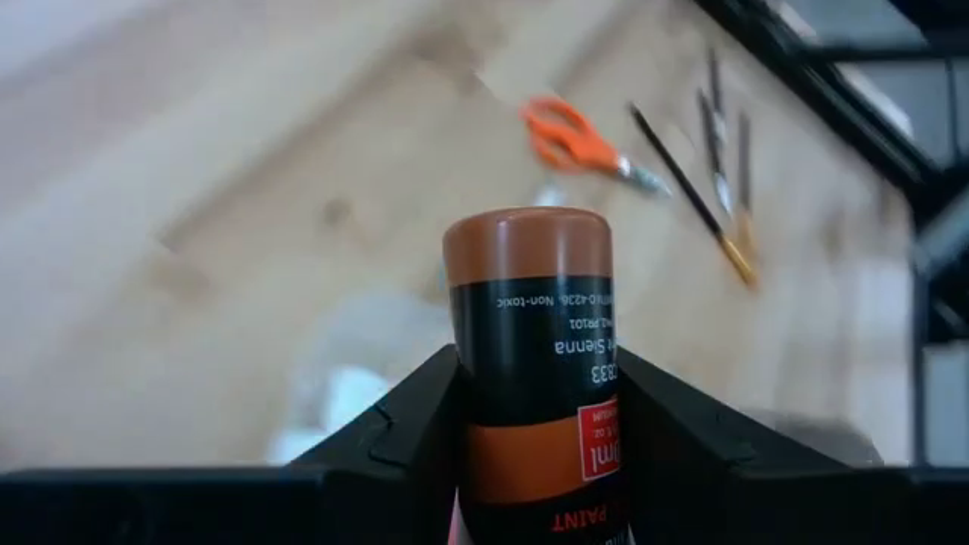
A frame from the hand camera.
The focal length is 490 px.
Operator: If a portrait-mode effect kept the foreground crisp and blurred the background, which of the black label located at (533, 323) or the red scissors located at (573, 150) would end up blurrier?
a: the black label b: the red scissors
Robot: b
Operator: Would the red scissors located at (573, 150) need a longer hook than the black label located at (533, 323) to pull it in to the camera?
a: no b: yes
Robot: b
